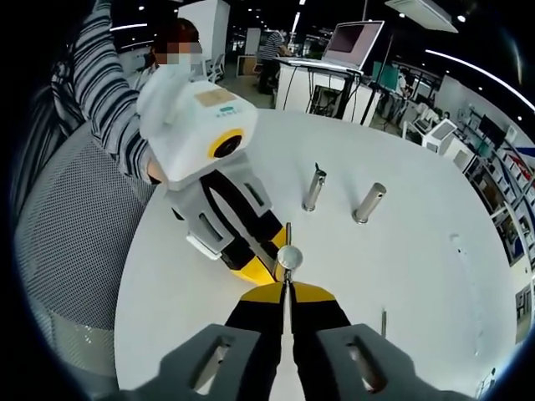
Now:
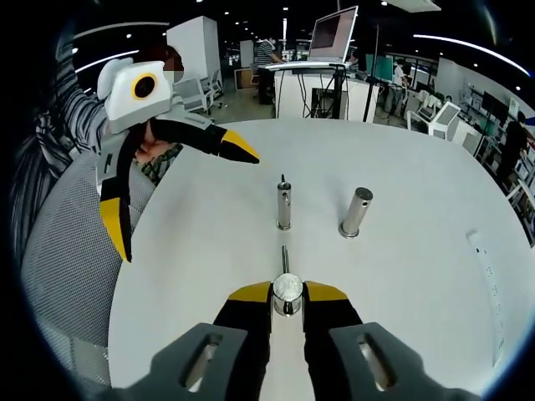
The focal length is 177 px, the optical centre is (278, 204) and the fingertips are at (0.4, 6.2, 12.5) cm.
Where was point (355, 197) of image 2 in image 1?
[373, 190]
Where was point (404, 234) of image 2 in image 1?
[402, 228]
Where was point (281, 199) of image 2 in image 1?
[314, 183]
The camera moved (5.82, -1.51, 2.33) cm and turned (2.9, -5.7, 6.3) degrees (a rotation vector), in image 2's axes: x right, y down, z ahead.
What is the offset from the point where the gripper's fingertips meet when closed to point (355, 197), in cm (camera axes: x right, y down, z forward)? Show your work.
Same point in image 1: (373, 190)
Lens distortion: too large to triangulate
Depth by eye ≈ 16.4 cm
Right of the camera ≈ 7.7 cm
Down from the camera ≈ -0.7 cm
Offset = (right, down, depth) − fingertips = (7.7, -0.7, 16.4) − (0.4, 6.2, 12.5) = (7.3, -6.9, 3.9) cm
Between the fingers? no
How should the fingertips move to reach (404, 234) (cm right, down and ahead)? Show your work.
Same point in image 1: (402, 228)
Lens distortion: too large to triangulate
Depth by eye ≈ 19.7 cm
Right of the camera ≈ 17.3 cm
Down from the camera ≈ 4.1 cm
Offset = (right, down, depth) − fingertips = (17.3, 4.1, 19.7) − (0.4, 6.2, 12.5) = (16.9, -2.1, 7.2) cm
Between the fingers? no
